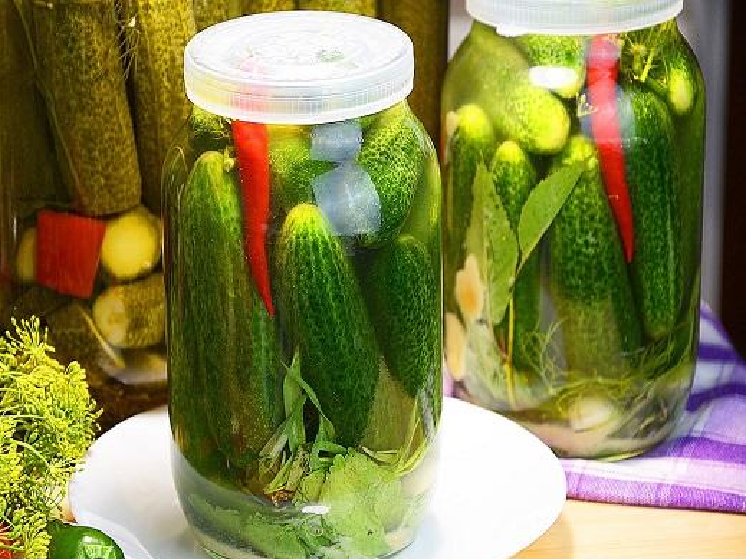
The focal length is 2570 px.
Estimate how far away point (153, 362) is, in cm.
115.3
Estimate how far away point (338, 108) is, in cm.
97.2
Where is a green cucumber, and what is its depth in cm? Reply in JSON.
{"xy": [224, 316], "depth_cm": 99.5}
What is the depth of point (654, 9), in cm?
108.3
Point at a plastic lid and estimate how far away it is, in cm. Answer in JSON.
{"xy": [299, 66], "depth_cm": 98.0}
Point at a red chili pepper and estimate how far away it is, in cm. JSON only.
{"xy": [611, 137], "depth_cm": 108.7}
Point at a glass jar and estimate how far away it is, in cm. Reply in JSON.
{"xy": [302, 292], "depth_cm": 97.7}
